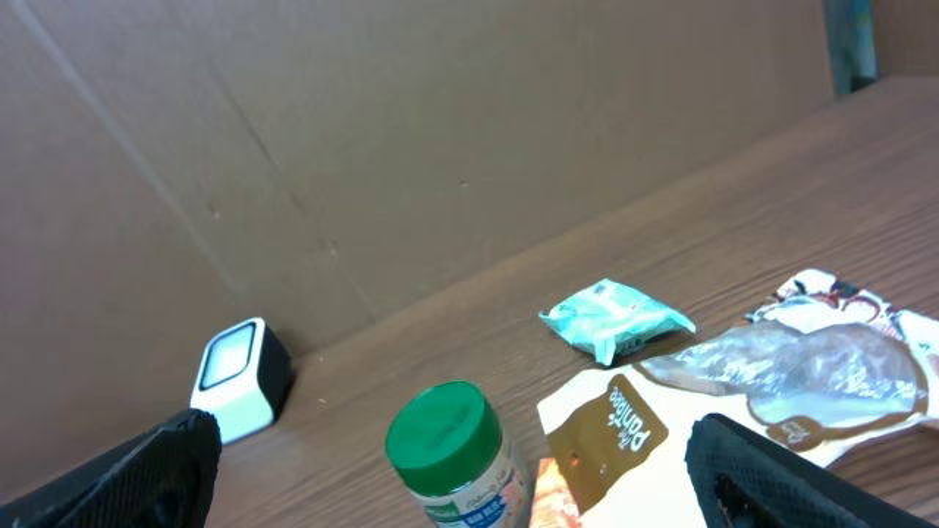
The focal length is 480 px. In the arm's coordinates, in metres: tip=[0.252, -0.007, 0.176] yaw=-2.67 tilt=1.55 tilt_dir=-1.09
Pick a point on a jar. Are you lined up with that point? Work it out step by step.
Jar: pixel (457, 455)
Where the gripper would land if lowered vertically: below the image
Gap right in the image ≈ -0.062 m
Gap up in the image ≈ 0.112 m
Image right, in the arm's axes = (cos(yaw), sin(yaw)) = (cos(-2.67), sin(-2.67)) = (-0.891, -0.454)
Image up, in the arm's axes = (-sin(yaw), cos(yaw)) = (0.454, -0.891)
Move = gap right × image right + gap up × image up = -0.062 × (-0.891, -0.454) + 0.112 × (0.454, -0.891) = (0.106, -0.072) m
New position = tip + move = (0.252, -0.007) + (0.106, -0.072) = (0.358, -0.079) m
Length of the move = √(0.106² + (-0.072)²) = 0.128 m
Lined up (within 0.02 m)? 0.128 ≥ 0.02, so no
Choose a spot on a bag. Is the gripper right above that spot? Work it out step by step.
Bag: pixel (734, 404)
Where the gripper would land if lowered vertically: below the image
Gap right in the image ≈ 0.082 m
Gap up in the image ≈ 0.126 m
Image right, in the arm's axes = (cos(yaw), sin(yaw)) = (cos(-2.67), sin(-2.67)) = (-0.891, -0.454)
Image up, in the arm's axes = (-sin(yaw), cos(yaw)) = (0.454, -0.891)
Move = gap right × image right + gap up × image up = 0.082 × (-0.891, -0.454) + 0.126 × (0.454, -0.891) = (-0.016, -0.149) m
New position = tip + move = (0.252, -0.007) + (-0.016, -0.149) = (0.236, -0.156) m
Length of the move = √((-0.016)² + (-0.149)²) = 0.150 m
Lined up (within 0.02 m)? 0.150 ≥ 0.02, so no
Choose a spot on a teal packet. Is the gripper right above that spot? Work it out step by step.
Teal packet: pixel (616, 321)
Where the gripper would land if lowered vertically: below the image
Gap right in the image ≈ 0.048 m
Gap up in the image ≈ 0.243 m
Image right, in the arm's axes = (cos(yaw), sin(yaw)) = (cos(-2.67), sin(-2.67)) = (-0.891, -0.454)
Image up, in the arm's axes = (-sin(yaw), cos(yaw)) = (0.454, -0.891)
Move = gap right × image right + gap up × image up = 0.048 × (-0.891, -0.454) + 0.243 × (0.454, -0.891) = (0.068, -0.238) m
New position = tip + move = (0.252, -0.007) + (0.068, -0.238) = (0.320, -0.245) m
Length of the move = √(0.068² + (-0.238)²) = 0.248 m
Lined up (within 0.02 m)? 0.248 ≥ 0.02, so no
